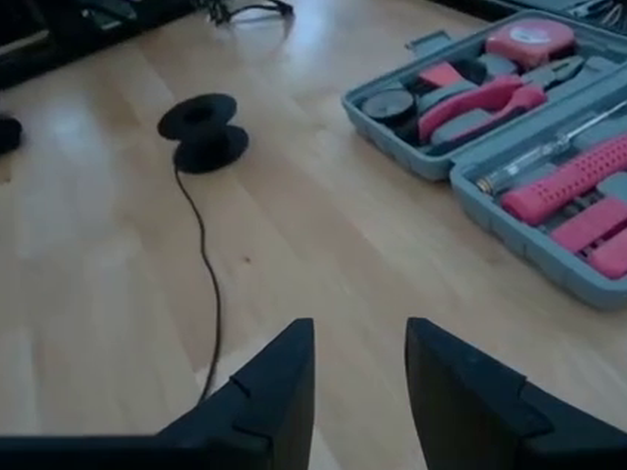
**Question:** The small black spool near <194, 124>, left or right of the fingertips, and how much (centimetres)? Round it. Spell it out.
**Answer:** Left by eleven centimetres

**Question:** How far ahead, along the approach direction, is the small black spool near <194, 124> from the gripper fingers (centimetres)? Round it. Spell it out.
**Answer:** Thirty centimetres

